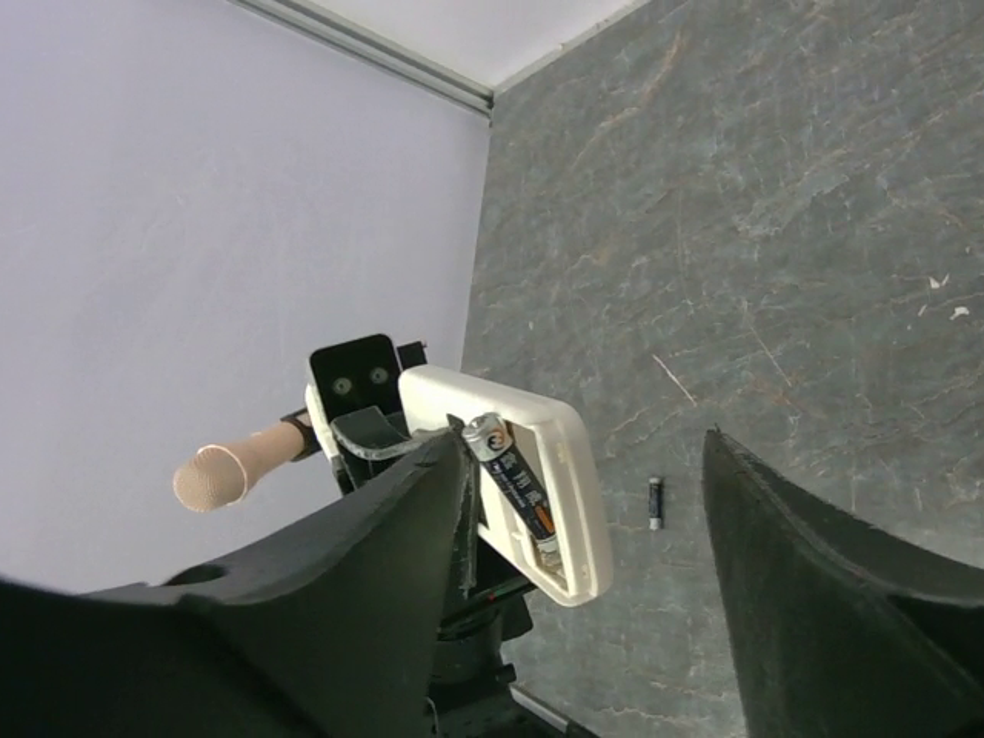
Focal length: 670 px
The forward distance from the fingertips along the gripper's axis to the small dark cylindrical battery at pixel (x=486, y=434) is 1.7 centimeters.
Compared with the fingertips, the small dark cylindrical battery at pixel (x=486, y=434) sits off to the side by 2.5 centimeters to the left.
